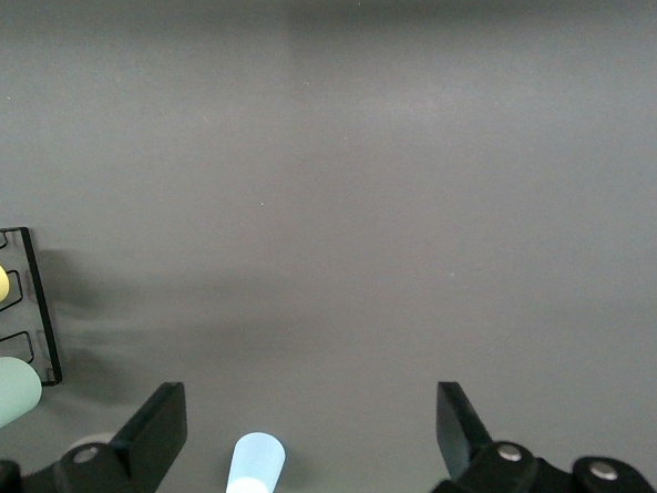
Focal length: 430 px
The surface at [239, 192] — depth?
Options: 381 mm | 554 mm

554 mm

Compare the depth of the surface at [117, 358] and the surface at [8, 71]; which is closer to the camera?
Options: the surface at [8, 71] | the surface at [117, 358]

the surface at [8, 71]

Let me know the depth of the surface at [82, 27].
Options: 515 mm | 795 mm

515 mm

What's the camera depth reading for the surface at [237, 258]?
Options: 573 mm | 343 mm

573 mm

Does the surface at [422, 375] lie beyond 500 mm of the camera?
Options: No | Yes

Yes

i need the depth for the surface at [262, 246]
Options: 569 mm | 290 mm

569 mm

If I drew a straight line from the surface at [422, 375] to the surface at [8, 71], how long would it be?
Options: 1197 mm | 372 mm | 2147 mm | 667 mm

667 mm

